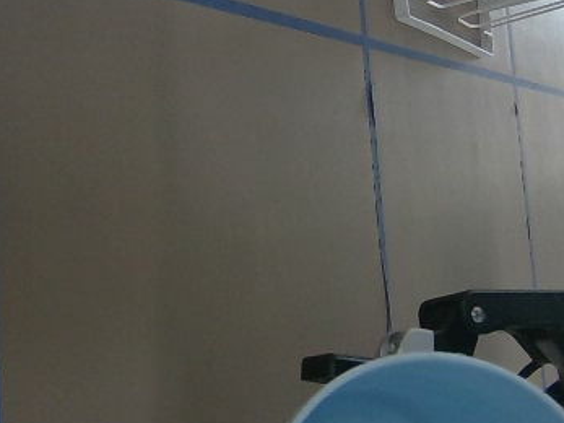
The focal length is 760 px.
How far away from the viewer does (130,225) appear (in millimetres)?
425

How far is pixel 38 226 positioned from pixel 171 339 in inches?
4.54

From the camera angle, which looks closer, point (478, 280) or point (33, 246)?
point (33, 246)

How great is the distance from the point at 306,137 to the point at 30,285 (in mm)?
273

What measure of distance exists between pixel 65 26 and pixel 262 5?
0.189m

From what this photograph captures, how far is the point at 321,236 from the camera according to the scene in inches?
23.20

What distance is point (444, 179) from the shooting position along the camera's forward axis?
0.789 meters

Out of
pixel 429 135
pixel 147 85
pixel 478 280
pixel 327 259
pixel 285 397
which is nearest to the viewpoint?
pixel 147 85

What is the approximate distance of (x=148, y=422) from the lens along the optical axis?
1.410 feet

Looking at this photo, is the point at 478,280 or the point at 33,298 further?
the point at 478,280

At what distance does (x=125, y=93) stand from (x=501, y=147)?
2.049ft

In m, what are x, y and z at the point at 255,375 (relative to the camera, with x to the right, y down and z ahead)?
(-0.018, 0.108, 0.512)

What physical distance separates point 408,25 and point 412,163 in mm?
139

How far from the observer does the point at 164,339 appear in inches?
17.47

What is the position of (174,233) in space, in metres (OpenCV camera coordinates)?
(-0.065, 0.013, 0.455)

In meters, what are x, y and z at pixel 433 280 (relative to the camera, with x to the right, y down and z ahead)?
(0.145, 0.066, 0.750)

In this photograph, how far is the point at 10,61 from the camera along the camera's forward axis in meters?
0.363

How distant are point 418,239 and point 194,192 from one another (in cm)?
32.2

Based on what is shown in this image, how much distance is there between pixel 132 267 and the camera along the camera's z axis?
0.424 metres

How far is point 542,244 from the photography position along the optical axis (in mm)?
1040

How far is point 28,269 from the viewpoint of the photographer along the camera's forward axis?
0.367 metres

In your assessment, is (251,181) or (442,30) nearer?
(251,181)

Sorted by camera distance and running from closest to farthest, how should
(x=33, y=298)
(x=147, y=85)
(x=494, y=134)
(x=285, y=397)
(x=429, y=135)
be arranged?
(x=33, y=298) < (x=147, y=85) < (x=285, y=397) < (x=429, y=135) < (x=494, y=134)
